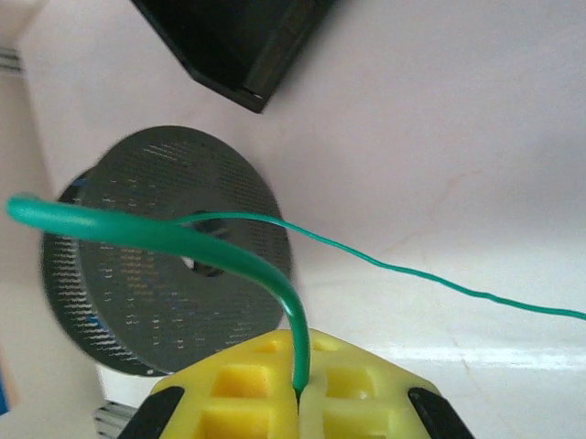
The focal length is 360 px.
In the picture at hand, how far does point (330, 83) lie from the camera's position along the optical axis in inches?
12.39

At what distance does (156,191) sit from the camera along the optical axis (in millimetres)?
263

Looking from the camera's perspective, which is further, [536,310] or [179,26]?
[179,26]

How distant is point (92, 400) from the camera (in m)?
0.727

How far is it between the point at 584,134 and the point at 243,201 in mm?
253

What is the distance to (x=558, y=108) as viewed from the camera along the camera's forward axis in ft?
0.741

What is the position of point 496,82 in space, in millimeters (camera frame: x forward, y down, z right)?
(243, -93, 140)

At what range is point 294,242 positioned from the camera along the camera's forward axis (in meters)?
0.365

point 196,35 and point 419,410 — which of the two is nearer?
point 419,410

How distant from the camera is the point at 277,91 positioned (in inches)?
13.68

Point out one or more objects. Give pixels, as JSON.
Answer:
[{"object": "green cable", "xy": [183, 234]}]

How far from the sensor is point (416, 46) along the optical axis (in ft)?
0.882

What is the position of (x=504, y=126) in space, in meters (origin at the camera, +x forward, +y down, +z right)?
(0.244, -0.064, 0.146)

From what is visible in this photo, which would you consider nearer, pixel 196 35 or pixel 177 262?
pixel 177 262

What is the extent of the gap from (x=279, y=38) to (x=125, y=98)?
0.992ft

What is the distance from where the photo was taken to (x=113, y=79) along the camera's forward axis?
0.508 m

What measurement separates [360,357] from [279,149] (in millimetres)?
300

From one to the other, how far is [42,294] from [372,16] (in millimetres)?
748
